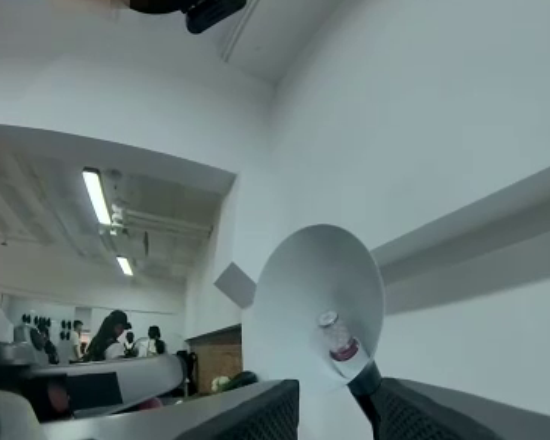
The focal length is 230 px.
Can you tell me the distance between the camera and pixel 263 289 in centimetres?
20.8

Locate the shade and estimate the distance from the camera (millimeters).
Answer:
(313, 285), 196 millimeters

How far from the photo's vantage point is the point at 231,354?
203.1 centimetres

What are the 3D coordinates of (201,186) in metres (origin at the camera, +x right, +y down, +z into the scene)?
(-0.433, -0.200, 1.408)

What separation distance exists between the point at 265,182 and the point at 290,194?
27.2 cm

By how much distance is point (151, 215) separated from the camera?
3.13 meters

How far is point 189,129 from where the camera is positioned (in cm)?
129.5

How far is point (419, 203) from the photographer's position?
1.378 feet

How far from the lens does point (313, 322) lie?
7.68 inches

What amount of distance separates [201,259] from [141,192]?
1400 millimetres

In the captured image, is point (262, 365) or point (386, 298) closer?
point (386, 298)

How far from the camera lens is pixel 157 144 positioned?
117.3 centimetres

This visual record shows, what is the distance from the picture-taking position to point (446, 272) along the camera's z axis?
17.90 inches

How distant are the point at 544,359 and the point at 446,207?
377 millimetres

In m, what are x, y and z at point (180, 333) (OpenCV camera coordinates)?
(-2.730, 2.941, 5.843)

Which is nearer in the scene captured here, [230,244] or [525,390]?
[525,390]

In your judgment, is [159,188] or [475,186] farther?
[159,188]

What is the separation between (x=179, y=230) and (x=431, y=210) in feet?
11.56
